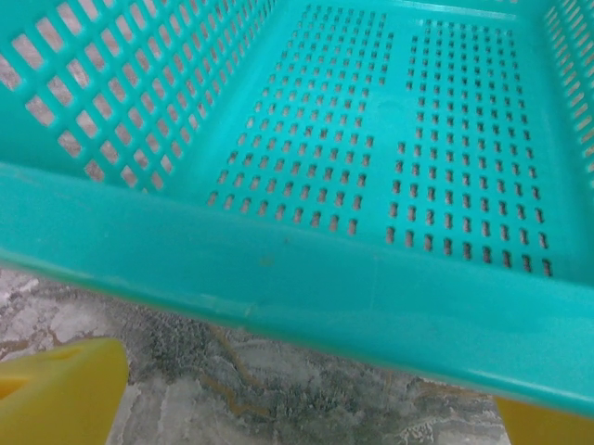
- the teal basket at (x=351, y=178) forward separation from fingertips along the gripper's axis: 11.7 centimeters
- lateral correction for the teal basket: Right 2.4 centimeters
